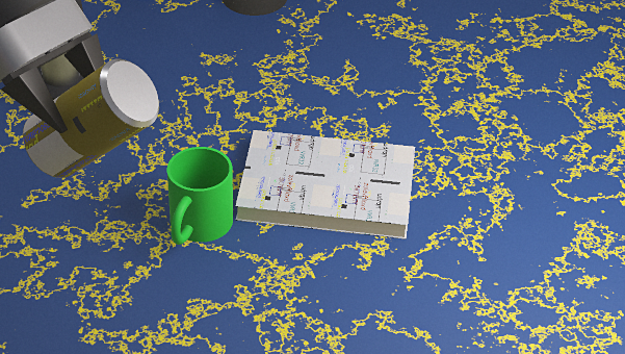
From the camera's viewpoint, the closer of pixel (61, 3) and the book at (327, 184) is pixel (61, 3).
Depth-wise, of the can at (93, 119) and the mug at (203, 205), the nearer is the can.
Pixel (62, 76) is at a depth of 1.47 m.
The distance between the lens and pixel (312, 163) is 1.42 m.
